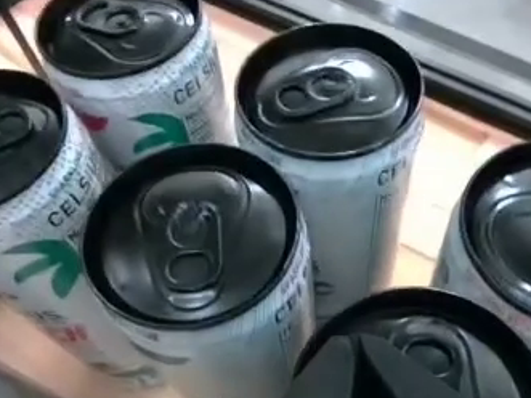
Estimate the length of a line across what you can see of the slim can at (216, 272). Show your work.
Physical size ≈ 5.0 cm
Edge pixels: (131, 337), (298, 212)
Apparent size = √((298 − 131)² + (337 − 212)²) = 209 px
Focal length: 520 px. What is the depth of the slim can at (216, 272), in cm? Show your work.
Depth = focal length × physical size / apparent size = 520 × 5.0 / 209 = 12.4 cm
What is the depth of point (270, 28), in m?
0.462
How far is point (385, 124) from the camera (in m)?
0.144
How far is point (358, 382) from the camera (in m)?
0.090
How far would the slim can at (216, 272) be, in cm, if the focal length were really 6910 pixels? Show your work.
Depth = focal length × physical size / apparent size = 6910 × 5.0 / 209 = 165.3 cm
